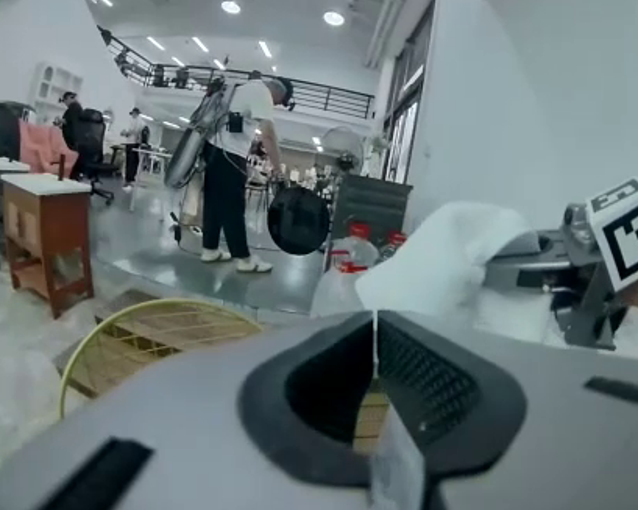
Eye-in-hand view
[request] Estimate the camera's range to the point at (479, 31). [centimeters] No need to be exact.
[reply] 88 cm
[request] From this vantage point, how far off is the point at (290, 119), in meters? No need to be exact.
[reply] 5.83 m
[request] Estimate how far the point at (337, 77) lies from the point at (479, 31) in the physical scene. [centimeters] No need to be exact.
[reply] 558 cm
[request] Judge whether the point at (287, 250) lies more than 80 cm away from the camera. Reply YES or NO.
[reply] YES
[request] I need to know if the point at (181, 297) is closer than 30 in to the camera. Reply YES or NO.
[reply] NO
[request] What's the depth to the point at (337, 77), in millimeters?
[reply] 5288 mm
